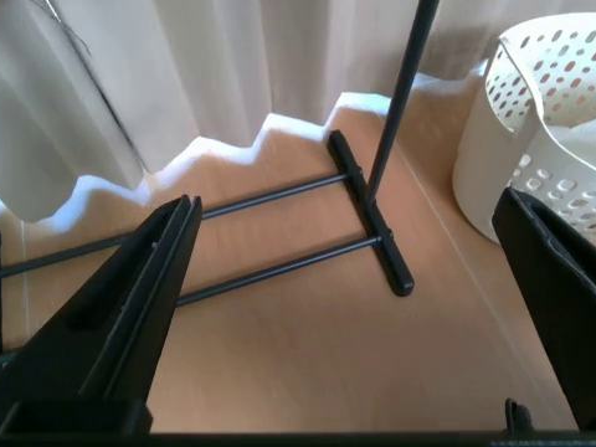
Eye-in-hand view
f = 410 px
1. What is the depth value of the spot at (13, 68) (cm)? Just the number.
66.0
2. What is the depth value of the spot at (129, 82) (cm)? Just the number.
71.8
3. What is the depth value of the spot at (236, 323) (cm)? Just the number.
78.8
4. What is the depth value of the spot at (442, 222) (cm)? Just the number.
89.0
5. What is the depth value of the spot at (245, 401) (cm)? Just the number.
72.2
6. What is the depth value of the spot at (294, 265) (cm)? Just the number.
83.0
